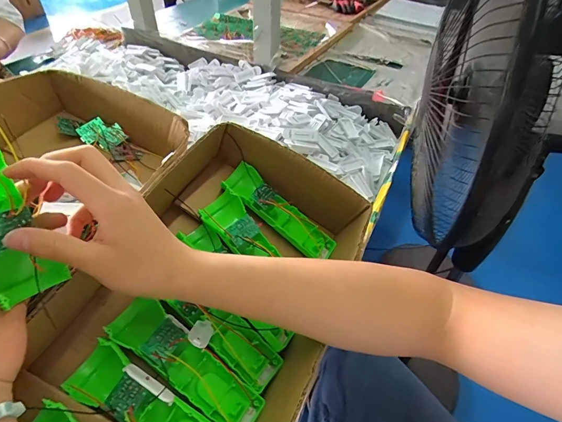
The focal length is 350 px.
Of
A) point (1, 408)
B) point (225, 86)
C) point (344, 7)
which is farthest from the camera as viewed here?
point (344, 7)

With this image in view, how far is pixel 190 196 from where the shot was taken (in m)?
0.461

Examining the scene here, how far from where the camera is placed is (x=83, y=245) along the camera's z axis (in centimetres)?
24.3

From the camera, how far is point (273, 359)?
14.12 inches

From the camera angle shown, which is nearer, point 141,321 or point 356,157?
point 141,321

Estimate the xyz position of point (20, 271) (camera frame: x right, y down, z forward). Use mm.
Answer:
(-187, 43, 247)

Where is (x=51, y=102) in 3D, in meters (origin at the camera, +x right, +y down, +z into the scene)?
(-0.318, -0.150, 0.475)

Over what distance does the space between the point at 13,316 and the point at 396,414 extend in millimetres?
482

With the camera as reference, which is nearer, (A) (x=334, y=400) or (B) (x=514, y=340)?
(B) (x=514, y=340)

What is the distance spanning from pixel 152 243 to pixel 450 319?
24.2cm

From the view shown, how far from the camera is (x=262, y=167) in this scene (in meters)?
0.444

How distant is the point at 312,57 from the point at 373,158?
48.4 cm

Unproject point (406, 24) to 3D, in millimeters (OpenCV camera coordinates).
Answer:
(423, -627, 1171)

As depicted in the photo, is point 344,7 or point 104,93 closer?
point 104,93

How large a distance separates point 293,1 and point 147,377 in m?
1.283

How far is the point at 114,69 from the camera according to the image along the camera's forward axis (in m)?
0.712

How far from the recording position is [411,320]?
11.28 inches

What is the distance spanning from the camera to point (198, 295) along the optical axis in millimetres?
277

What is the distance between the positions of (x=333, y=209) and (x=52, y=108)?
0.413 meters

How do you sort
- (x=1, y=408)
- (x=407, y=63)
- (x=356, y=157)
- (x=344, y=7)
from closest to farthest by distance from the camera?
(x=1, y=408) < (x=356, y=157) < (x=407, y=63) < (x=344, y=7)

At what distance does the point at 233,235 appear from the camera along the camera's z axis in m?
0.386

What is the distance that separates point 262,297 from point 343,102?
19.72 inches

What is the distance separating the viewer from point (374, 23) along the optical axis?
1140 mm
